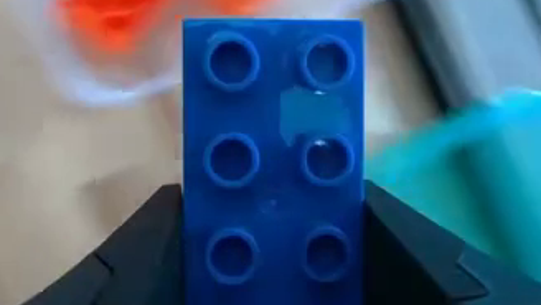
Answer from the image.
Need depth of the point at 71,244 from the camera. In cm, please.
Close to 20.9 cm.
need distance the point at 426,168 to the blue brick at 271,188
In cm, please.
Around 21.2 cm, point to point.
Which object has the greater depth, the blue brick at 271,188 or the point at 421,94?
I'd go with the point at 421,94.
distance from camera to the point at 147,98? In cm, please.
Approximately 22.9 cm.
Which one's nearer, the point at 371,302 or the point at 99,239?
Closer: the point at 371,302
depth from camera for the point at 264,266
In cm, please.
It's 9.3 cm away.
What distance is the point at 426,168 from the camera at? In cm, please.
Around 28.9 cm.
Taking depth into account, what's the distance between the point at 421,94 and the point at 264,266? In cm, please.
Estimated: 22.5 cm.
